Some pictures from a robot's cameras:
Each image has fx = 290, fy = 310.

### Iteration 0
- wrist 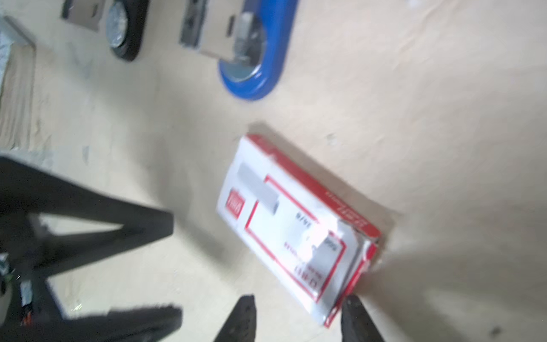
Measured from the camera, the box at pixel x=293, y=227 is 0.114 m away.

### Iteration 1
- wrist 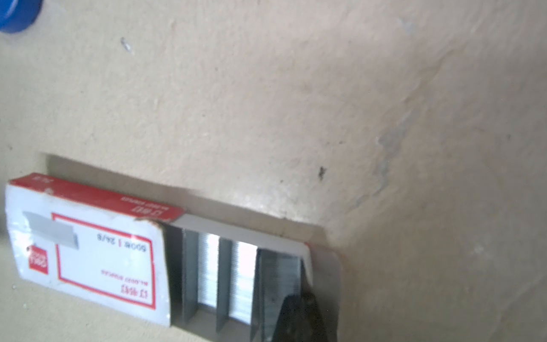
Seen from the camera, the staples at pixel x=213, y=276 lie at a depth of 0.106 m.
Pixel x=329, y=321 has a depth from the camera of 0.096 m.
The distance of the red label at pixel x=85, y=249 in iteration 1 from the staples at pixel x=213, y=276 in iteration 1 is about 0.047 m.
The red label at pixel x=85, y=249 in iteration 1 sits 0.111 m from the camera.

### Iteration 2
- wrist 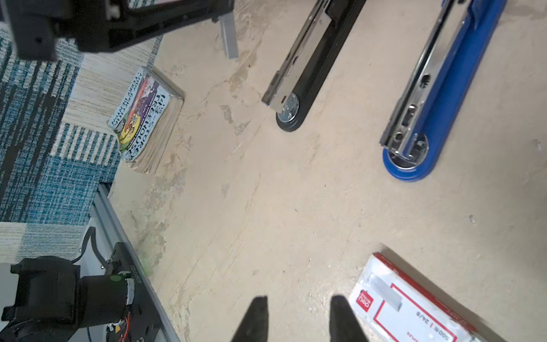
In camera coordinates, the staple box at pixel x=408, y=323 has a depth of 0.175 m.
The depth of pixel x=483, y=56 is 0.173 m.
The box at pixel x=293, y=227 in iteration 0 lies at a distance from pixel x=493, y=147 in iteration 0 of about 0.072 m.
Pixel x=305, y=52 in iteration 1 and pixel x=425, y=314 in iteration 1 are 0.082 m apart.
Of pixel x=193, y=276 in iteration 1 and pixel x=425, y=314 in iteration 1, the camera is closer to pixel x=425, y=314 in iteration 1.
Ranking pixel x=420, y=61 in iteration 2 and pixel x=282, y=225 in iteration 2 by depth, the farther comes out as pixel x=282, y=225 in iteration 2.
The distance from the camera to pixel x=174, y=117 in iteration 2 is 0.474 m.
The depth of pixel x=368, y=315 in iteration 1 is 0.093 m.
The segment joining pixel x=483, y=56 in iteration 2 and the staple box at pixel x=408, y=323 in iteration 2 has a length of 0.168 m.
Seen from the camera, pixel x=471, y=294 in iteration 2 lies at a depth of 0.162 m.
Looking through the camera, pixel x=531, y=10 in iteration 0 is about 0.068 m away.
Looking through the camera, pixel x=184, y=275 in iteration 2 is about 0.382 m away.
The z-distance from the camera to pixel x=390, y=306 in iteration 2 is 0.183 m.
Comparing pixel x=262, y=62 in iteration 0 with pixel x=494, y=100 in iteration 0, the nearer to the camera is pixel x=494, y=100 in iteration 0.
